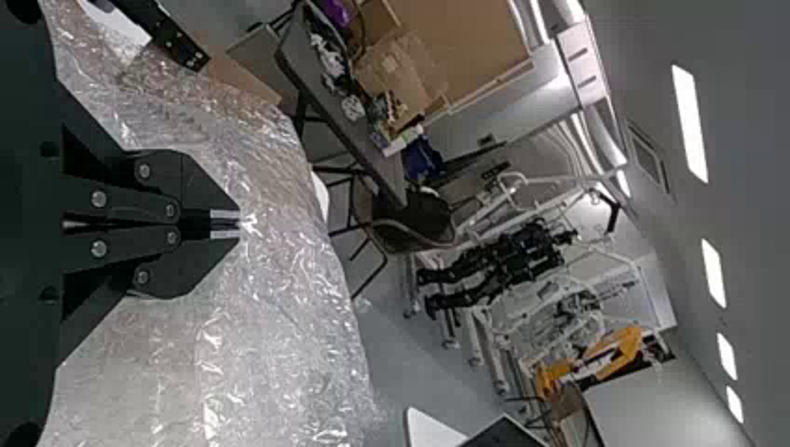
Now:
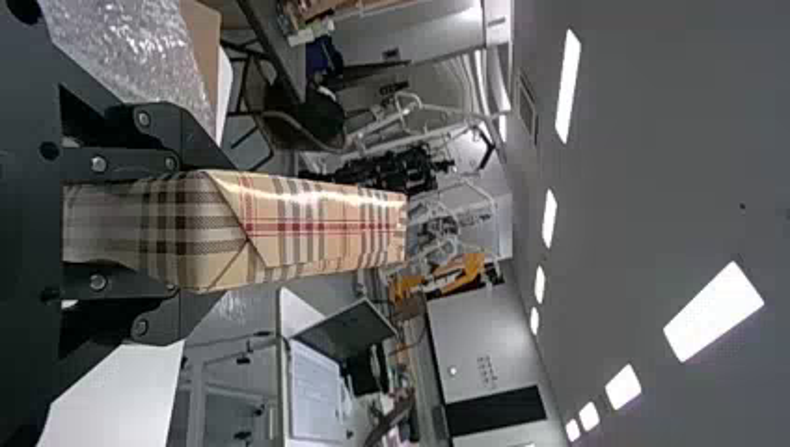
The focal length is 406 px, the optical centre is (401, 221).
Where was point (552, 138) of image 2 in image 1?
[688, 181]
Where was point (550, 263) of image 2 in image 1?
[730, 329]
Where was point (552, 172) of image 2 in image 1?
[699, 217]
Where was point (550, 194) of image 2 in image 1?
[706, 245]
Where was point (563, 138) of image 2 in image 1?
[703, 178]
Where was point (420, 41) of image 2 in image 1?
[512, 121]
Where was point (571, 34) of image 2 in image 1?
[678, 70]
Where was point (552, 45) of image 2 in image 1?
[658, 86]
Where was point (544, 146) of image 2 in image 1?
[681, 191]
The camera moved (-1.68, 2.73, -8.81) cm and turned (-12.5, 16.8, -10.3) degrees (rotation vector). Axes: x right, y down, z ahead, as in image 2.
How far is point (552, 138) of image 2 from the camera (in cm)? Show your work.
Match in image 1: (688, 181)
Lens distortion: small
Corrected for the turn = (688, 181) rotated by (12.5, -16.8, 10.3) degrees = (552, 138)
Shift in x = 552 − 552 = 0 px, too small to triangulate
Estimated depth ≈ 495.2 cm
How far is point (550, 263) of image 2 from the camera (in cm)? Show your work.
Match in image 1: (730, 329)
Lens distortion: small
Corrected for the turn = (730, 329) rotated by (12.5, -16.8, 10.3) degrees = (547, 265)
Shift in x = 547 − 550 = -3 px, too small to triangulate
Estimated depth ≈ 666.3 cm
